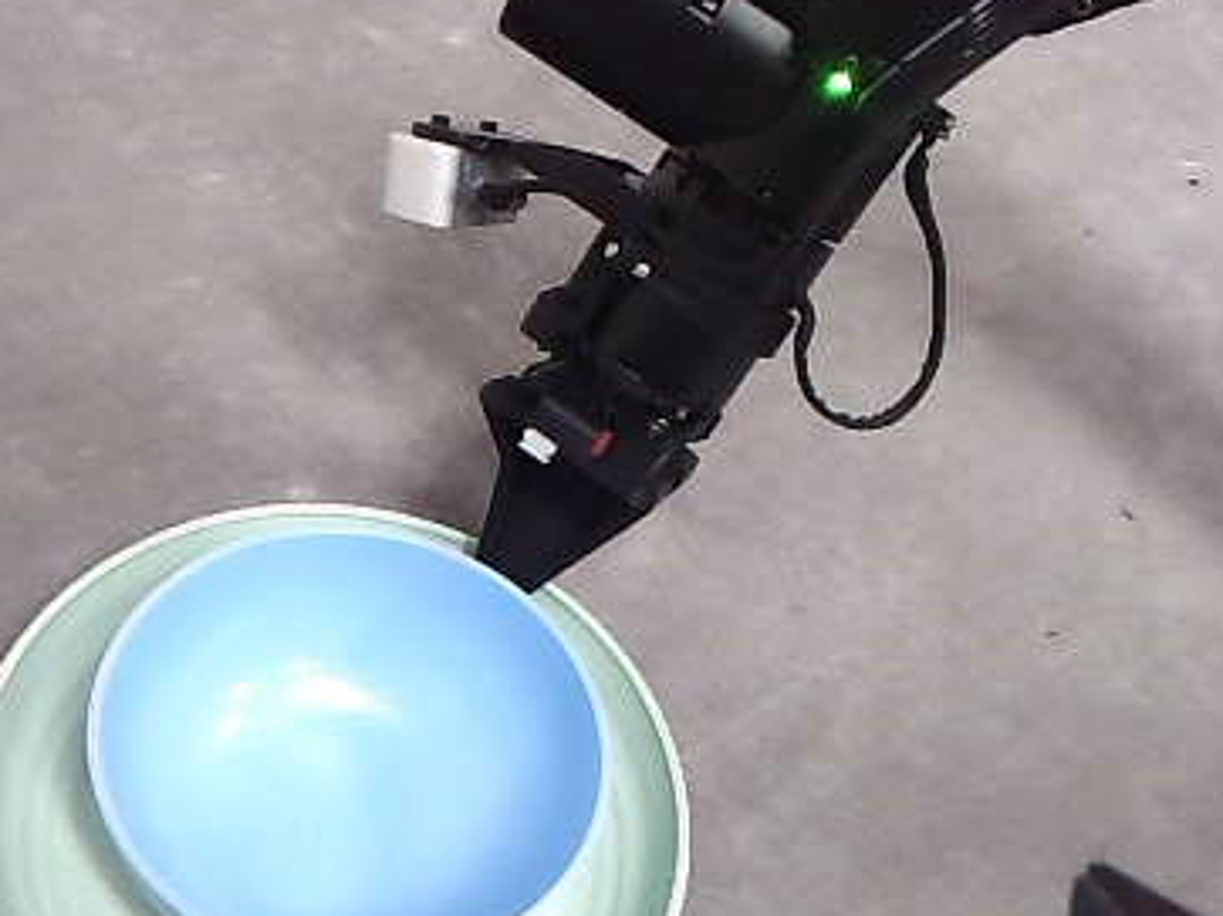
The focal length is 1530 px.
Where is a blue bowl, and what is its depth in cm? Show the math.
Location: (342, 735)
Edges: (89, 757), (603, 757)
Size in pixels = 603 - 89 = 514 px
True size ≈ 14.1 cm
Depth = focal length * true size / size in pixels = 1530 * 14.1 / 514 = 42.0 cm
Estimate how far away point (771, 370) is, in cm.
61.3
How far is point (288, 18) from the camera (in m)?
0.711
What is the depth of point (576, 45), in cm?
39.7
